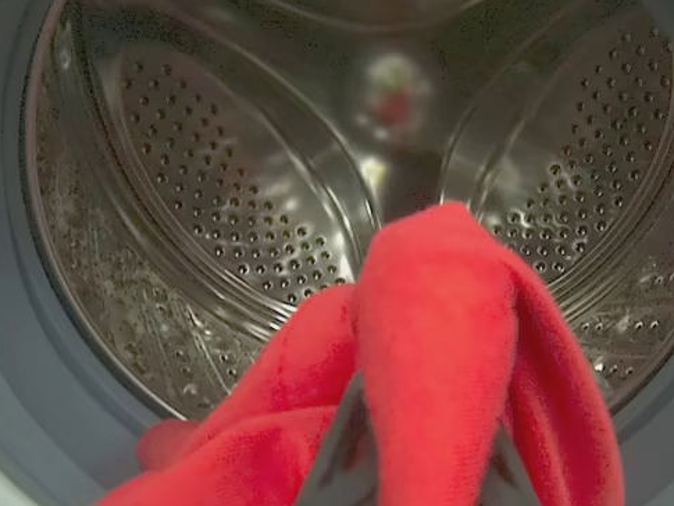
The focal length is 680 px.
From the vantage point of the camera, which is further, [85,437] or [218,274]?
[218,274]

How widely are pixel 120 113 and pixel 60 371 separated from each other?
0.351 m

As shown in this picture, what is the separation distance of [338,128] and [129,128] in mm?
180

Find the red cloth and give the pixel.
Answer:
(437, 342)

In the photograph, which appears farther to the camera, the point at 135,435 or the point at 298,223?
the point at 298,223

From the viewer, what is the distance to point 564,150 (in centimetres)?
57.0

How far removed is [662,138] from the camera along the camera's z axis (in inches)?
21.79

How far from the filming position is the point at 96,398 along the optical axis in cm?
32.1

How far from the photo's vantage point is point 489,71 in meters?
0.534

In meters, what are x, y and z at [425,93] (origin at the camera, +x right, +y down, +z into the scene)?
(0.072, -0.126, 0.557)

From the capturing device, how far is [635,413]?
293mm

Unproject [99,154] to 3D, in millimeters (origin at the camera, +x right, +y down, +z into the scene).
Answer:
(-196, -79, 601)

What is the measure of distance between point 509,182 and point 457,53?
0.117 metres

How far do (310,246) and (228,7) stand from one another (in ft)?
0.675

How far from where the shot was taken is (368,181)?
0.592 metres

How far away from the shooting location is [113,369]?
1.134ft

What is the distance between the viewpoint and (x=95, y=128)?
0.599 meters
